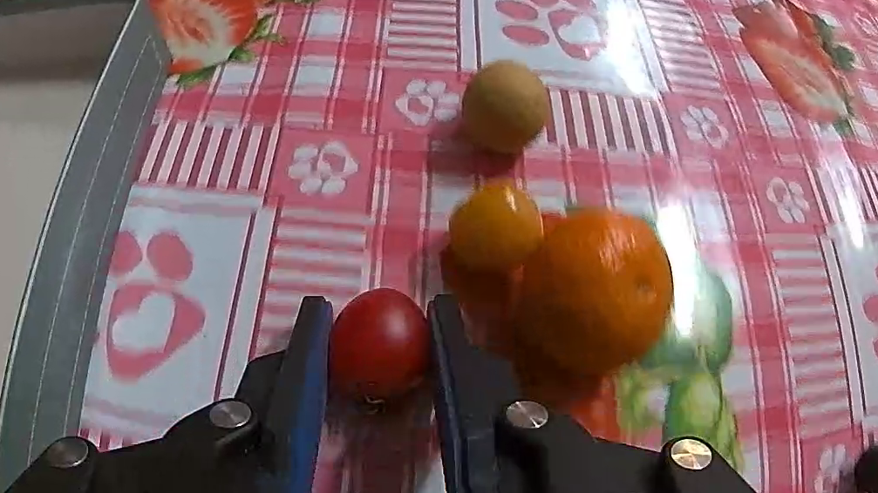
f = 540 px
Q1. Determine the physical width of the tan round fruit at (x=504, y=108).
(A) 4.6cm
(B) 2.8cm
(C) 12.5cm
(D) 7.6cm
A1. (B) 2.8cm

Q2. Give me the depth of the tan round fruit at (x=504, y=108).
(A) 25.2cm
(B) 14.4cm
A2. (B) 14.4cm

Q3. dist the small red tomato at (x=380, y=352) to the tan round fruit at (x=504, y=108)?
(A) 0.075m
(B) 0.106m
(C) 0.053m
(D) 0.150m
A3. (A) 0.075m

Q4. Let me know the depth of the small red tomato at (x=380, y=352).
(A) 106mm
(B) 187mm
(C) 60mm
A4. (A) 106mm

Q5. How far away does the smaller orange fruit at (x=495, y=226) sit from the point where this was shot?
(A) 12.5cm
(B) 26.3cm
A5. (A) 12.5cm

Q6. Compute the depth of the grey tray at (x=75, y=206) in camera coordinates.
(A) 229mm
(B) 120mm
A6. (B) 120mm

